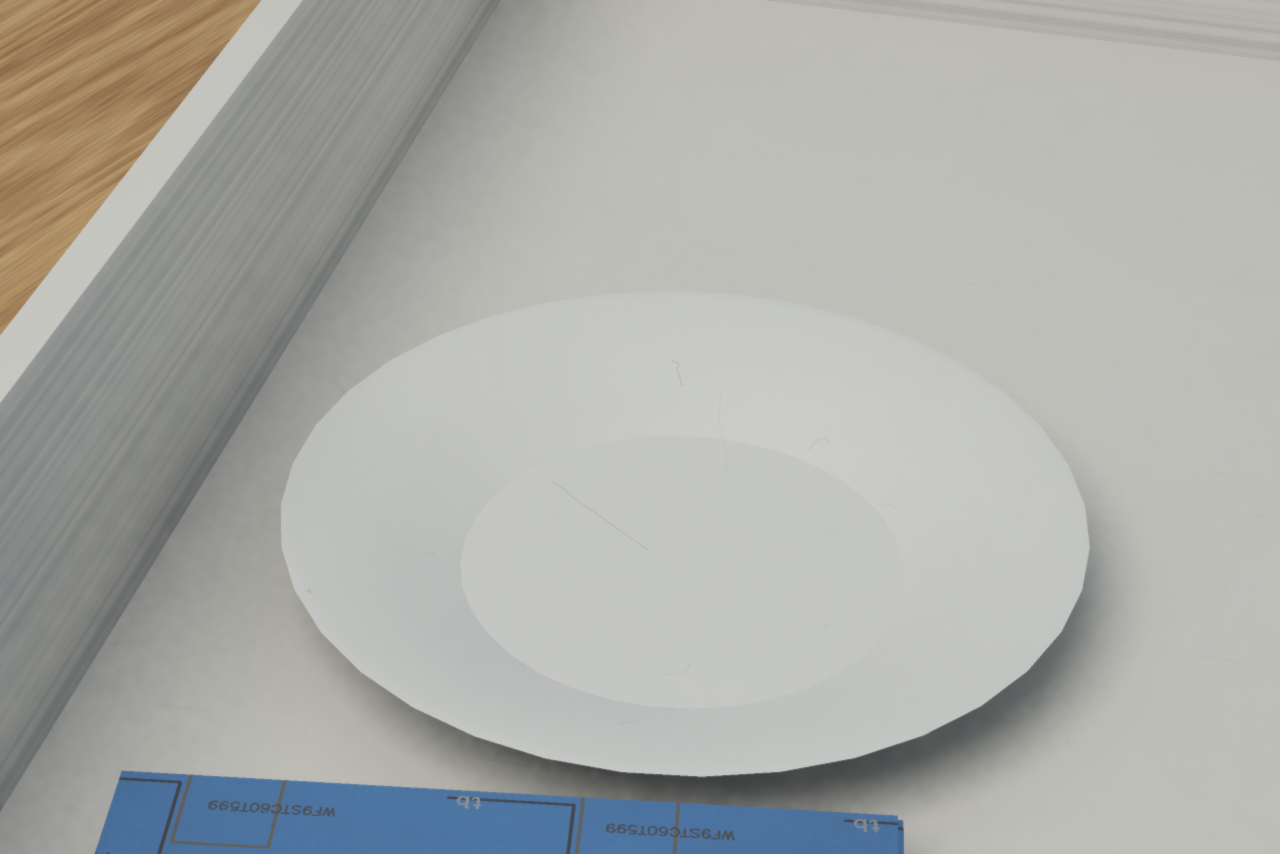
The plate at pixel (684,533) lies at roughly 53.6 centimetres from the camera.
The z-distance from the camera to pixel (755,254) is 63.0 centimetres.
Measured point to point, the plate at pixel (684,533) and pixel (552,394) are 4.7 centimetres apart.
Between pixel (537,821) and pixel (777,206), the distance is 23.3 centimetres.
Checking pixel (697,269) against pixel (792,23), the one with less depth is pixel (697,269).
